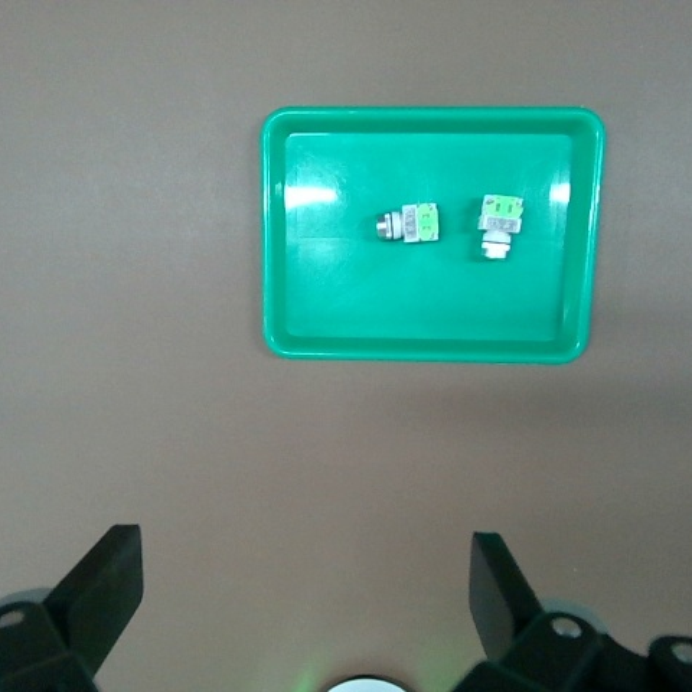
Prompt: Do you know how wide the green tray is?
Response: 339 mm

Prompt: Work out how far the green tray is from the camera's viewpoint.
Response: 604 mm

